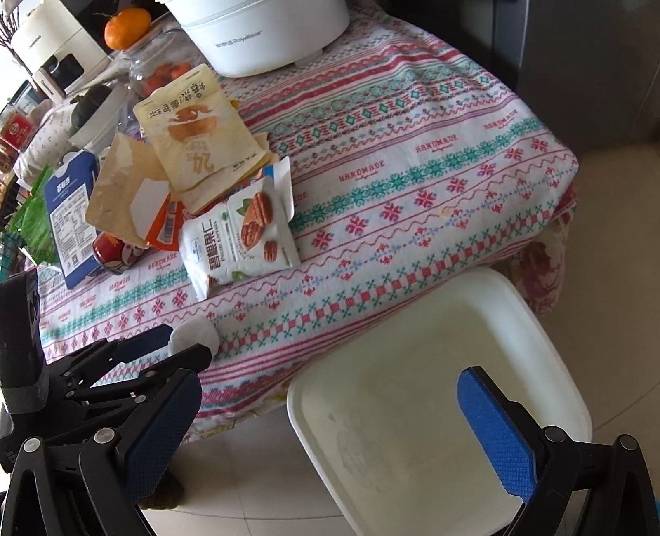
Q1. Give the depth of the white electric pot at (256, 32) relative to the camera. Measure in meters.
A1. 0.248

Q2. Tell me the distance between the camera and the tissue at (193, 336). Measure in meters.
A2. 0.202

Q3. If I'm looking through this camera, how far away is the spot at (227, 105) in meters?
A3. 0.251

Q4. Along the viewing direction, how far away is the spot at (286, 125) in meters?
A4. 0.277

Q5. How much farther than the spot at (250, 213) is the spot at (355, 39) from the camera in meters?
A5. 0.086

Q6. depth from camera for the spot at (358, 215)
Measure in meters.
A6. 0.221

